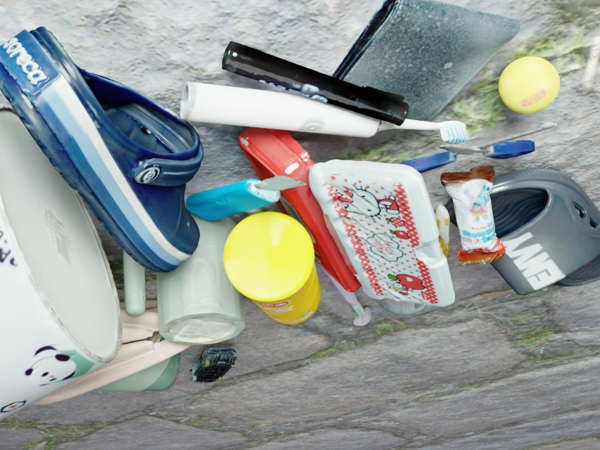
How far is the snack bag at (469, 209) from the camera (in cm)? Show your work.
Edge pixels: (472, 168), (489, 262)
Actual size parallel to the image plane ≈ 8.6 cm
Size in pixels = √((489 - 472)² + (262 - 168)²) = 96 px
Focal length ≈ 660 px
Depth = focal length × actual size / size in pixels = 660 × 8.6 / 96 = 59.1 cm
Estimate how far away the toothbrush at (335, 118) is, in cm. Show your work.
Edge pixels: (180, 99), (468, 134)
Actual size parallel to the image plane ≈ 20.7 cm
Size in pixels = √((468 - 180)² + (134 - 99)²) = 290 px
Depth = focal length × actual size / size in pixels = 660 × 20.7 / 290 = 47.1 cm
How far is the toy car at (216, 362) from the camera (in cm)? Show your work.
Edge pixels: (193, 364), (235, 364)
Actual size parallel to the image plane ≈ 6.0 cm
Size in pixels = 235 - 193 = 42 px
Depth = focal length × actual size / size in pixels = 660 × 6.0 / 42 = 94.3 cm
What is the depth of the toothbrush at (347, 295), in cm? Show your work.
Edge pixels: (327, 271), (356, 326)
Actual size parallel to the image plane ≈ 7.4 cm
Size in pixels = √((356 - 327)² + (326 - 271)²) = 62 px
Depth = focal length × actual size / size in pixels = 660 × 7.4 / 62 = 78.8 cm
